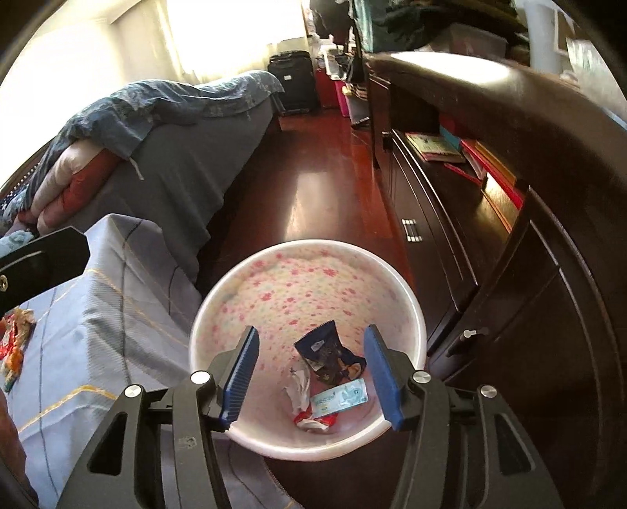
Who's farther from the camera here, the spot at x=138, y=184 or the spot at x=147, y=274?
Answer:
spot at x=138, y=184
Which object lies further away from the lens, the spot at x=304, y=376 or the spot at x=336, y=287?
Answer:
spot at x=304, y=376
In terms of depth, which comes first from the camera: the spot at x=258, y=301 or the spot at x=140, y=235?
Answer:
spot at x=258, y=301
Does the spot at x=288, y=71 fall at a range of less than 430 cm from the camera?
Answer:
yes
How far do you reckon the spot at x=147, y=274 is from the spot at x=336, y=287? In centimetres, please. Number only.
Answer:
34.0
